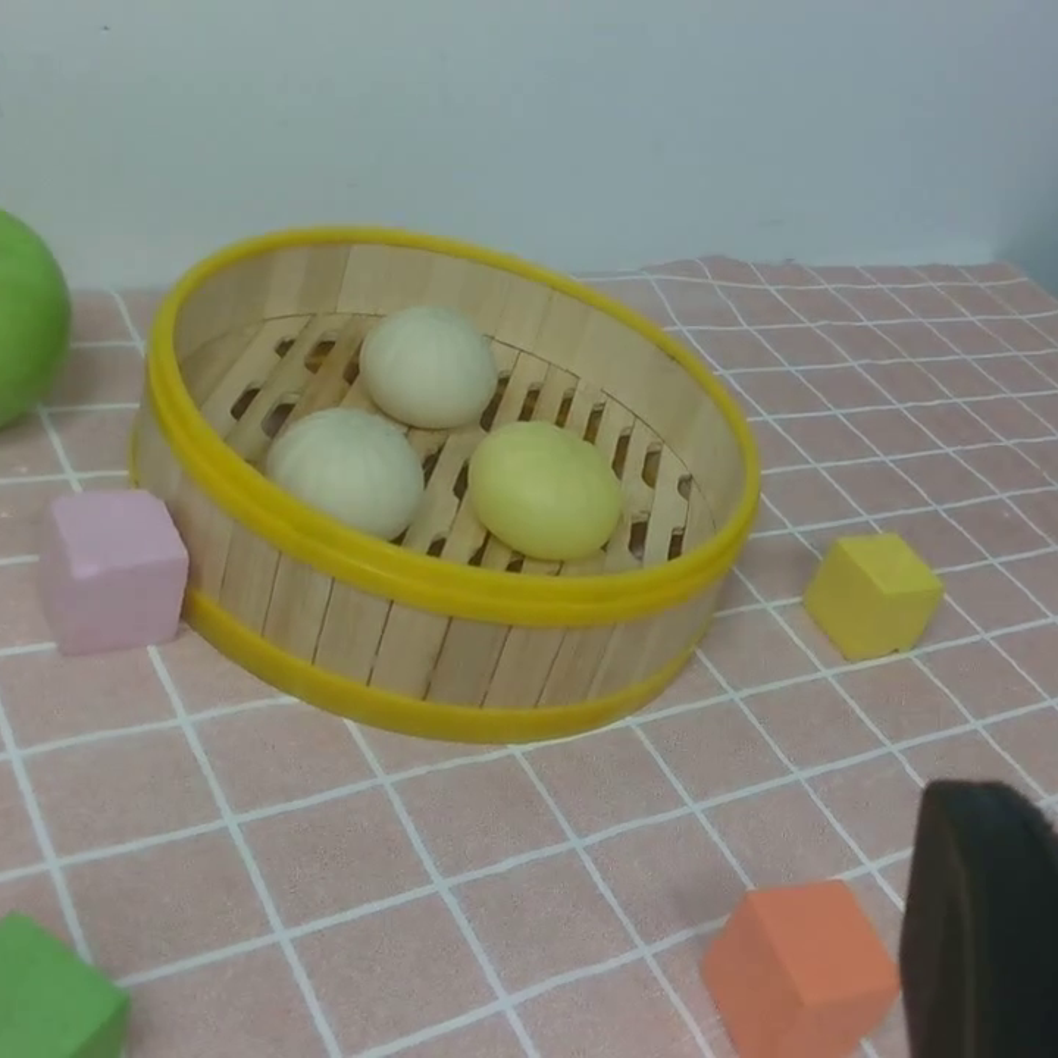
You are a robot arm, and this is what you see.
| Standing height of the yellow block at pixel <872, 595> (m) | 0.036 |
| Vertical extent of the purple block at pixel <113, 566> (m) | 0.035 |
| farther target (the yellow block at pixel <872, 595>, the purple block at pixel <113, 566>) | yellow block |
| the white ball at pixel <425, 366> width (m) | 0.052 |
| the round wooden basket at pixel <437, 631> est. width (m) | 0.198 |
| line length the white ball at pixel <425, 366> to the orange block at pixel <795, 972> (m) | 0.256 |
